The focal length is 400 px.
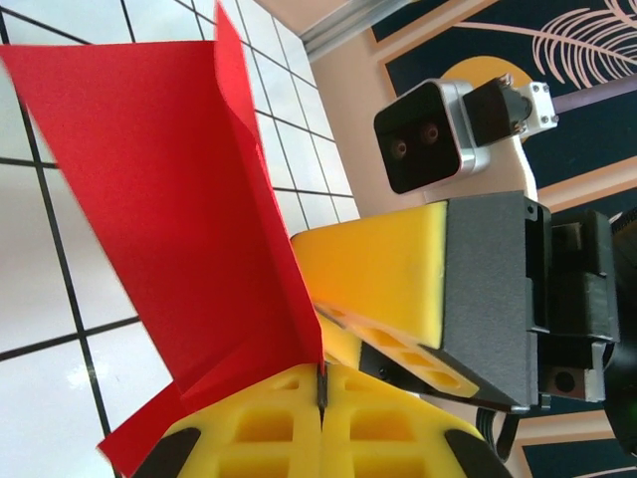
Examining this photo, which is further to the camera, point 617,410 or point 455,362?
point 617,410

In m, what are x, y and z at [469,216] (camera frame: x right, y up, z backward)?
(0.039, 0.006, -0.101)

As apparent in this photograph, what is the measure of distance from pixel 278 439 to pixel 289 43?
2.197 ft

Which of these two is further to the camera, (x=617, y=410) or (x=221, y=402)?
(x=617, y=410)

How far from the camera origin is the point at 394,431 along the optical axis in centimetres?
7.2

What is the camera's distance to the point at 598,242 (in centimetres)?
12.3

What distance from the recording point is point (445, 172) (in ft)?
0.54

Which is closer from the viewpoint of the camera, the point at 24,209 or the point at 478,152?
the point at 478,152

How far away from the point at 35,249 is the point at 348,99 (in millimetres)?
637

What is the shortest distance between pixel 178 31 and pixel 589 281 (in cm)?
40.6

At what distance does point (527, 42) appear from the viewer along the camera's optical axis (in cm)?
61.5

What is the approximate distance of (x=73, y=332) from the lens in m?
0.21

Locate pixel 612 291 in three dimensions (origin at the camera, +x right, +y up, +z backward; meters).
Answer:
(0.094, -0.016, -0.124)

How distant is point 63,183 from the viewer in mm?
232

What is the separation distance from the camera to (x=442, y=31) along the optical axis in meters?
0.67

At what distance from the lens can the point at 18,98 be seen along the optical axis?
22.5 centimetres

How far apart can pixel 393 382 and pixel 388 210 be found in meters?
0.57

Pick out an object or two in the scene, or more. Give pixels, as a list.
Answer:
- red paper [170,199]
